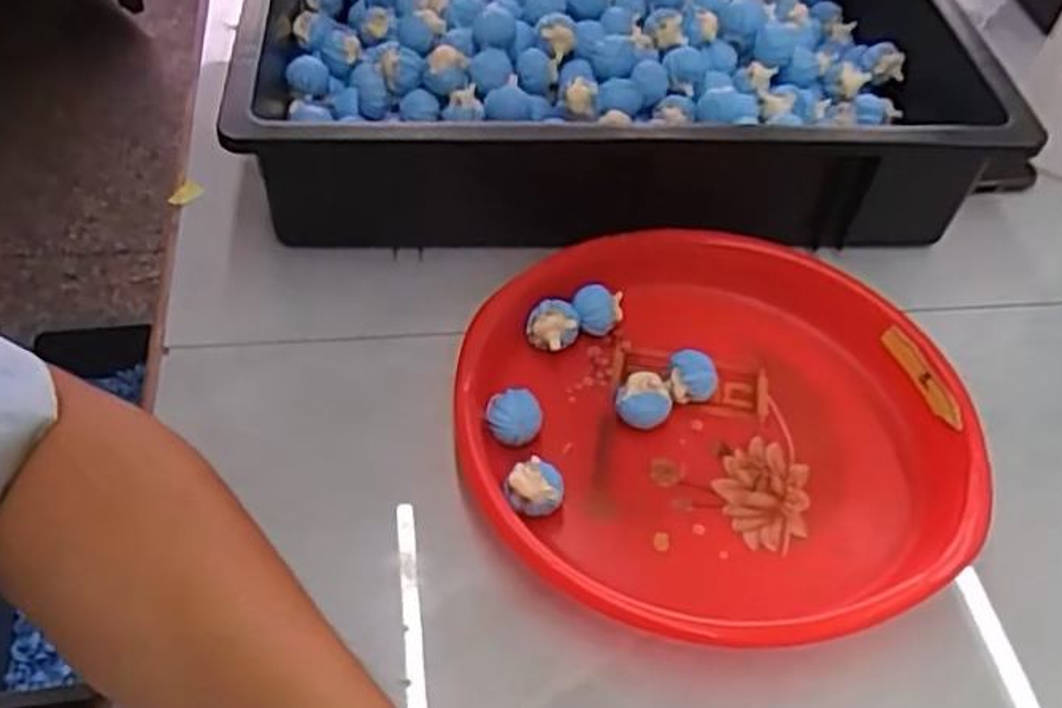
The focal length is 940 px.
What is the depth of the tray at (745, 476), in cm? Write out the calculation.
Opposite edges: (454, 445), (987, 445)
Physical size ≈ 27.2 cm
Apparent size = 987 - 454 = 533 px
Distance = focal length * physical size / apparent size = 940 * 27.2 / 533 = 48.0 cm
